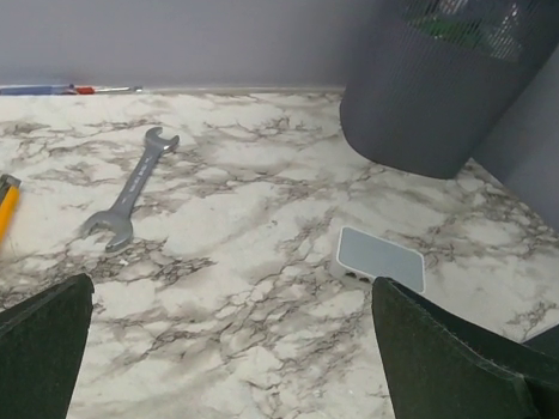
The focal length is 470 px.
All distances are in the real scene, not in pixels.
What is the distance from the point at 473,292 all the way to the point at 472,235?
11.9cm

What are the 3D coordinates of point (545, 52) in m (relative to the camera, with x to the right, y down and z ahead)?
(0.337, -0.200, 0.619)

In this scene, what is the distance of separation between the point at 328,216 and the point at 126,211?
9.73 inches

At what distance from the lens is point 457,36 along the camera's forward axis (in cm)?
60.0

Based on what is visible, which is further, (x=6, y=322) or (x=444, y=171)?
(x=444, y=171)

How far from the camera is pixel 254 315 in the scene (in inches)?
17.47

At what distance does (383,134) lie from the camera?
706 mm

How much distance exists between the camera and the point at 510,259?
64.6cm

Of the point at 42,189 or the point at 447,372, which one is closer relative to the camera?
the point at 447,372

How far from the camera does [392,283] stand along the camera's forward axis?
0.137 metres

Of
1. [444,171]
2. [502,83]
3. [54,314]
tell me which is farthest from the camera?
[444,171]

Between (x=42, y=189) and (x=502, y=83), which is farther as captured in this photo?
(x=502, y=83)

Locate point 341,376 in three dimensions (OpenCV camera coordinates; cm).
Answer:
(5.6, 15.2, 42.3)

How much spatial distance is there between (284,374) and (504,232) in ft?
1.452

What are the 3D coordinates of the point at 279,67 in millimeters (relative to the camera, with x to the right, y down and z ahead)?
(-1, -241, 809)

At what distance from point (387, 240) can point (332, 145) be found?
20.0 centimetres

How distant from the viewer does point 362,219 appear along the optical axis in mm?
611

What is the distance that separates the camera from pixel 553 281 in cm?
63.8

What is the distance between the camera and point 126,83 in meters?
0.693

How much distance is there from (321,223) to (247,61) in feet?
1.104

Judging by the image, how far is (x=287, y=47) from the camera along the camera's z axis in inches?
31.07

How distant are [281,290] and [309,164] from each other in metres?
0.245

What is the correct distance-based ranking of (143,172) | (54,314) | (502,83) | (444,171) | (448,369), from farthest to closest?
(444,171)
(502,83)
(143,172)
(54,314)
(448,369)
